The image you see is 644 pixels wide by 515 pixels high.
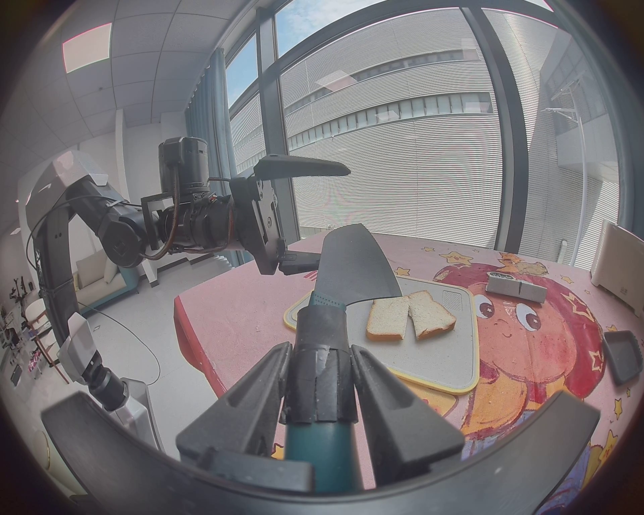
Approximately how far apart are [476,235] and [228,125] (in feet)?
7.42

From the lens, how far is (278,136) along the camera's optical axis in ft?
3.85

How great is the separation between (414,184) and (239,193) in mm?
954

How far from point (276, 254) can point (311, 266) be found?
0.04m

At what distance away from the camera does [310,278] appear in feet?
1.17

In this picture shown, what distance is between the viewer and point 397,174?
85.8 cm

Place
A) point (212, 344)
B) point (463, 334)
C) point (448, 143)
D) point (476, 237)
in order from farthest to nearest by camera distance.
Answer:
point (476, 237) > point (448, 143) > point (212, 344) > point (463, 334)

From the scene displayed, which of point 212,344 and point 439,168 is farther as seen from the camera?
point 439,168

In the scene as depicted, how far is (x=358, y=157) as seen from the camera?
37.54 inches

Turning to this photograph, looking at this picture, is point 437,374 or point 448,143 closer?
point 437,374

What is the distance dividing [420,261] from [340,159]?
919 mm

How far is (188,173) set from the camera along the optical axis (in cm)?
13.9

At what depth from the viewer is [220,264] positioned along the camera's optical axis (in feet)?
8.33

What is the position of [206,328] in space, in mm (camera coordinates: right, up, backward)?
(-182, -111, -233)

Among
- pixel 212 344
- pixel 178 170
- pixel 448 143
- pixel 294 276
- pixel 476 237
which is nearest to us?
pixel 178 170

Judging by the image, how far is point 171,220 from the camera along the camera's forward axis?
15.6 centimetres

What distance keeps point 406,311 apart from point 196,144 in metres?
0.31

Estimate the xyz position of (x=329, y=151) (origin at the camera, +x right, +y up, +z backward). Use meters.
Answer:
(0.046, 0.716, -1.055)

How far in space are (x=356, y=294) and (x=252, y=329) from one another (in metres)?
0.19

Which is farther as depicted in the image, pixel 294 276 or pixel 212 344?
pixel 294 276

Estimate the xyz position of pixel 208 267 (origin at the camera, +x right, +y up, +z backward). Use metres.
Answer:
(-1.833, -0.157, -2.501)

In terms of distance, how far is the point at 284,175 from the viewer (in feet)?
0.42

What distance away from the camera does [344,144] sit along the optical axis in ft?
3.17
